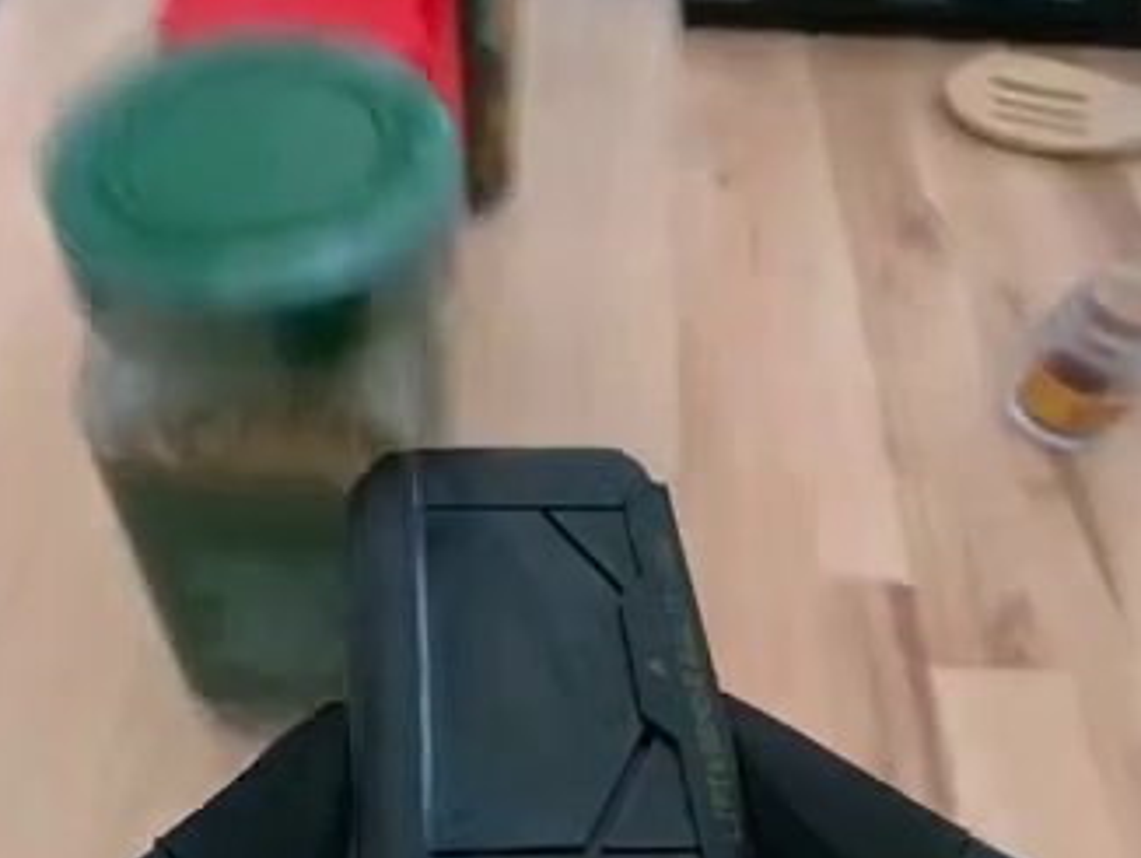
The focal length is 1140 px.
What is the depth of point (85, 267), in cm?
11.5
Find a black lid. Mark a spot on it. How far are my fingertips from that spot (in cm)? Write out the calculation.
Where the fingertips would meet: at (541, 752), depth: about 11.0 cm
Black lid: at (547, 852), depth: about 8.3 cm
Forward = object depth - fingertip depth = 8.3 - 11.0 = -2.7 cm
Right of the fingertips: about -0.2 cm
Down from the fingertips: about 0.3 cm
Total distance = sqrt(forward^2 + right^2 + down^2) = sqrt((-2.7)^2 + (-0.2)^2 + 0.3^2) = 2.7 cm
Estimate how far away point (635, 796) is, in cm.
8.7
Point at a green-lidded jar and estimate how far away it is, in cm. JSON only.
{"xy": [253, 173], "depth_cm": 11.9}
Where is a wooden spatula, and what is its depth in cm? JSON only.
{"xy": [1030, 103], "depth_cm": 52.8}
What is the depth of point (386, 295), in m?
0.116
